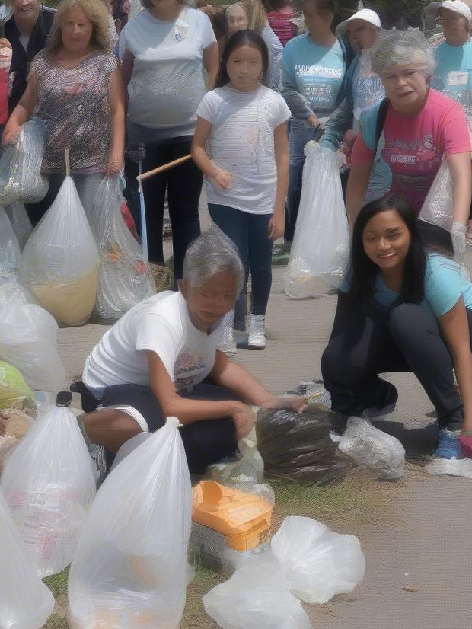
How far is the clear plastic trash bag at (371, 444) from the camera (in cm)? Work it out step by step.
Edge pixels: (342, 433), (404, 472)
True size ~ 25.4 cm
Size in pixels = sqrt((404 - 342)**2 + (472 - 433)**2) = 73 px
Focal length ~ 1100 px
Distance from the camera = focal length * true size / size in pixels = 1100 * 25.4 / 73 = 382.7 cm
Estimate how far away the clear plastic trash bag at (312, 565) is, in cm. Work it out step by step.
Edge pixels: (273, 555), (364, 555)
True size ~ 25.0 cm
Size in pixels = 364 - 273 = 91 px
Distance from the camera = focal length * true size / size in pixels = 1100 * 25.0 / 91 = 302.2 cm
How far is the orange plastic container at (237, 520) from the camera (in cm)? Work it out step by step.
Edge pixels: (191, 503), (270, 529)
True size ~ 23.1 cm
Size in pixels = sqrt((270 - 191)**2 + (529 - 503)**2) = 83 px
Distance from the camera = focal length * true size / size in pixels = 1100 * 23.1 / 83 = 306.1 cm
